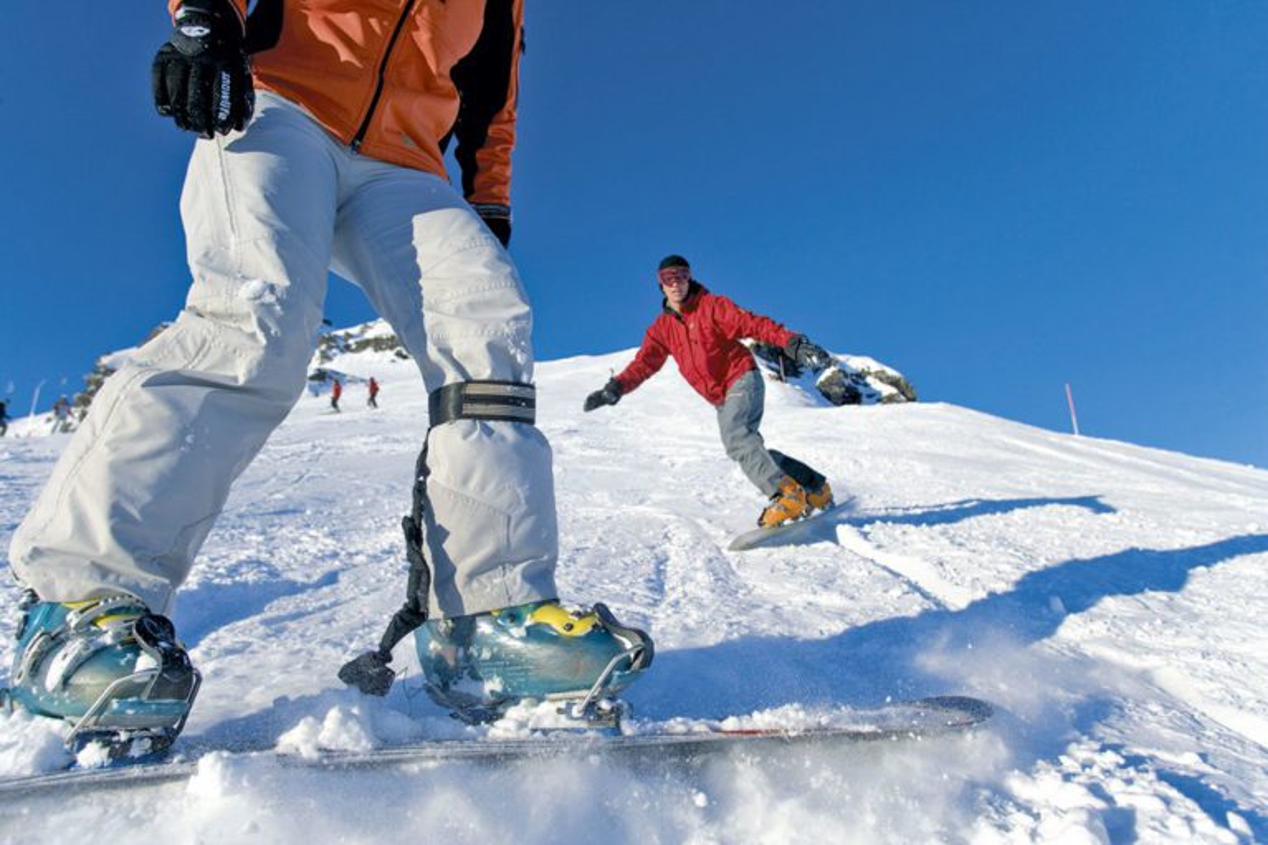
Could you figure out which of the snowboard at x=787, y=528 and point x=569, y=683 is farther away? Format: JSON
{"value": "snowboard at x=787, y=528"}
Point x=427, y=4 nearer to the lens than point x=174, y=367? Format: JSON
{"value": false}
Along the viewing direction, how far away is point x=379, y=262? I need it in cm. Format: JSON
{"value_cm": 204}
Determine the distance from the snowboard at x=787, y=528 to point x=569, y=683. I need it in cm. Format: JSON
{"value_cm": 275}
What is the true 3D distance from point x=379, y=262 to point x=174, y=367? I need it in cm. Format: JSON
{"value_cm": 53}
